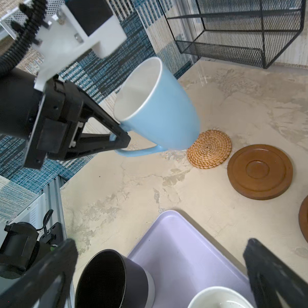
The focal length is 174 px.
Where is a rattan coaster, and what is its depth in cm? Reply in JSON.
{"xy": [209, 149], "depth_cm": 41.5}
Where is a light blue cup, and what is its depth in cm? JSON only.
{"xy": [157, 107], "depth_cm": 18.9}
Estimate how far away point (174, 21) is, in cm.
65.1
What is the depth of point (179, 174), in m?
0.42
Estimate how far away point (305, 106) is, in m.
0.37
